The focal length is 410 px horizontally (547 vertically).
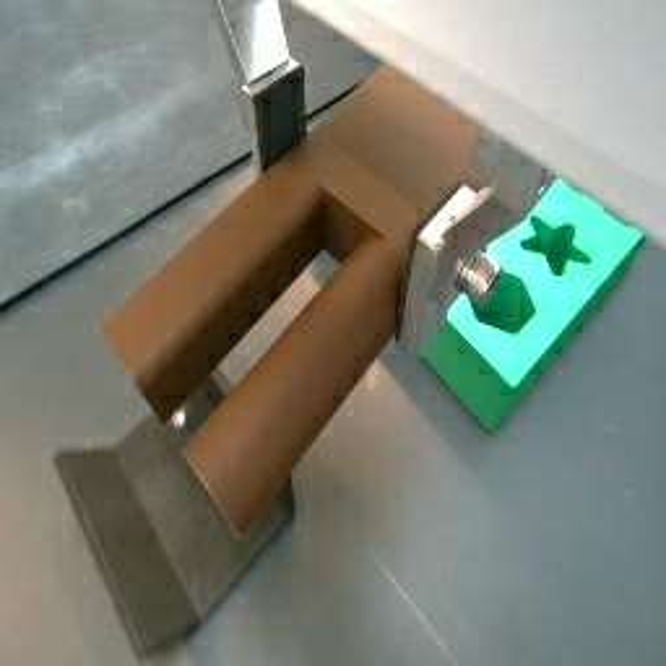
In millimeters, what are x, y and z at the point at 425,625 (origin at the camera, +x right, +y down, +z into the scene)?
(62, 135, 248)

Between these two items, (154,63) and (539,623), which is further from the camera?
(154,63)

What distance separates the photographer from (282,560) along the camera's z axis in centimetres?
26.7

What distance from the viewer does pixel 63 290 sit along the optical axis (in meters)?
0.382

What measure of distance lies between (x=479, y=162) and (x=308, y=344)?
5.9 cm

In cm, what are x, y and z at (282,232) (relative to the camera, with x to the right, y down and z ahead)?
(-1.5, -2.6, 14.0)

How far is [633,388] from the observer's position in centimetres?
32.9

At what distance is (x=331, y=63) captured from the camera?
1.770 feet

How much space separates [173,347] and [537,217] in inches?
13.32

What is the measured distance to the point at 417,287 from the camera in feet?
0.393

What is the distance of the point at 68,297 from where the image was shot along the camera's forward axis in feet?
1.238

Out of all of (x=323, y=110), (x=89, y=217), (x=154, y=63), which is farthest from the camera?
(x=323, y=110)

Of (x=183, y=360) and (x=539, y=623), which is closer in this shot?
(x=183, y=360)

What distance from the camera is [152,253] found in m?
0.405

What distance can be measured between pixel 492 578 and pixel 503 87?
25.9cm

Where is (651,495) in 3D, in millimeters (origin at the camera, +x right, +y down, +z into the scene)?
(233, 87, 287)

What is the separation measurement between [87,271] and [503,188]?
405 millimetres

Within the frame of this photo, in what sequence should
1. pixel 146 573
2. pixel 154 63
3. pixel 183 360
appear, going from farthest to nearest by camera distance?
1. pixel 154 63
2. pixel 146 573
3. pixel 183 360

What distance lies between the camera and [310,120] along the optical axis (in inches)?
20.71

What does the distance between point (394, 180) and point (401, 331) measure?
0.041m

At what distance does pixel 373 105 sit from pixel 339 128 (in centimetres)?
1.7

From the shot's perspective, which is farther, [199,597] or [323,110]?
[323,110]

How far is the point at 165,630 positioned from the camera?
0.225 meters
